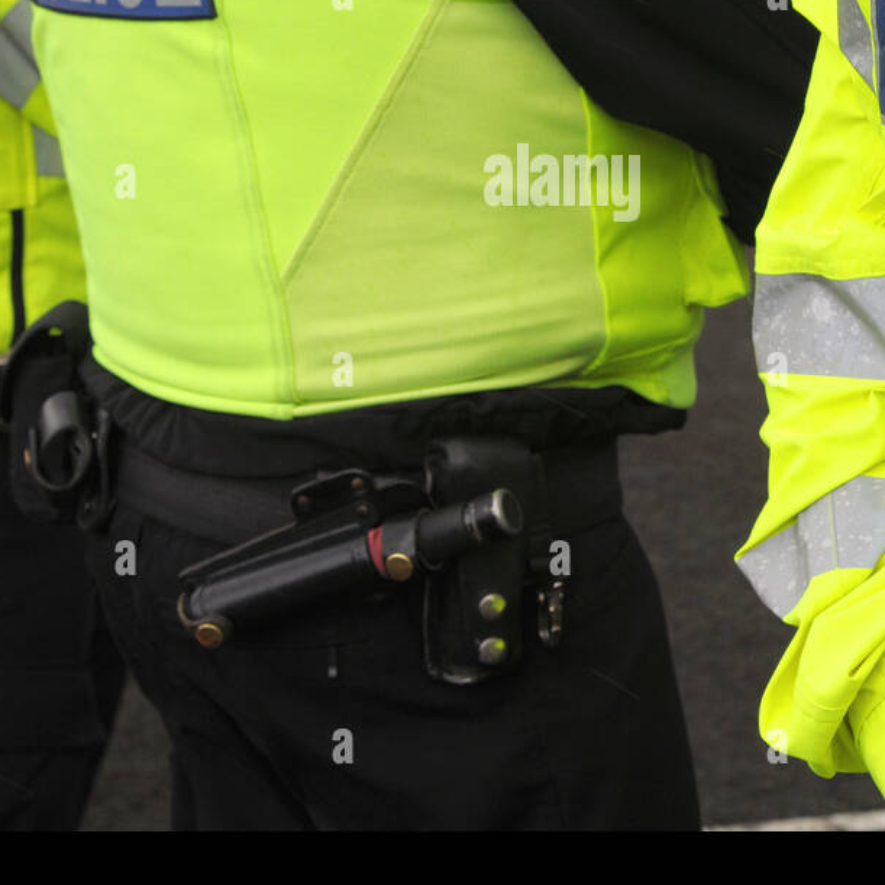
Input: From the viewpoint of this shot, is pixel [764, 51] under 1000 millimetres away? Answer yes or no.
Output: no
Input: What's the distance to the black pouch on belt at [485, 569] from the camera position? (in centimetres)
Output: About 204.3 centimetres.
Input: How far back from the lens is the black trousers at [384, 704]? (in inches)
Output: Somewhere near 82.3 inches.
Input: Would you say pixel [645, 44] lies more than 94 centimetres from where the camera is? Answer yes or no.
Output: yes
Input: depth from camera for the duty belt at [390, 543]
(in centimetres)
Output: Somewhere near 203.5 centimetres.
